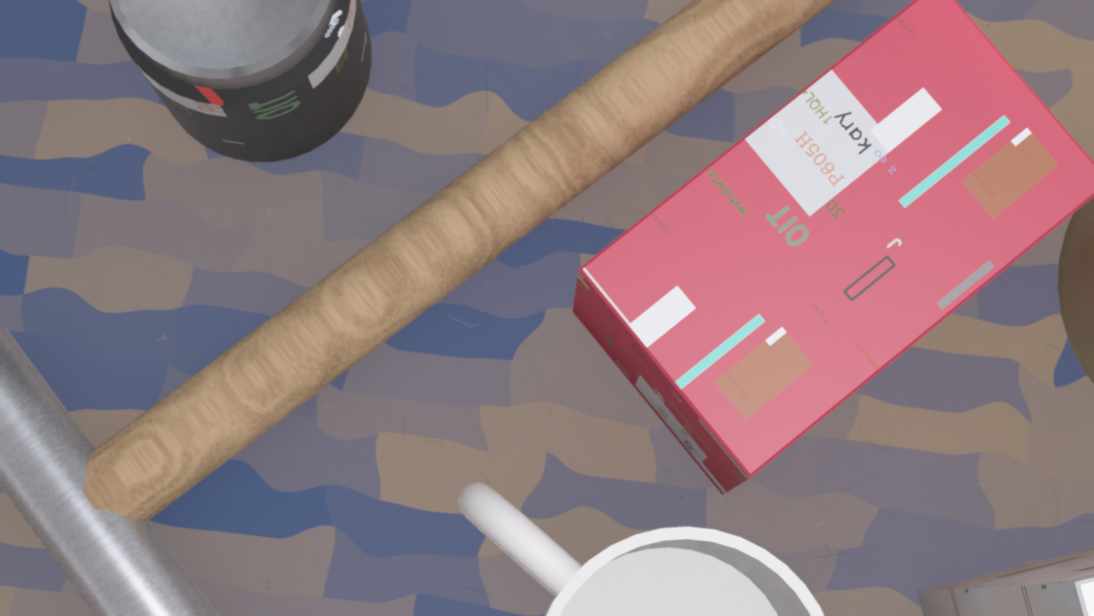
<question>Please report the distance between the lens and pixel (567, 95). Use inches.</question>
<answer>approx. 24.6 inches</answer>
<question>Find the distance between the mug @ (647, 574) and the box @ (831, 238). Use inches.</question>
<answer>approx. 4.8 inches</answer>
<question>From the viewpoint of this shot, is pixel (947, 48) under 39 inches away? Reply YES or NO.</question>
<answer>YES</answer>
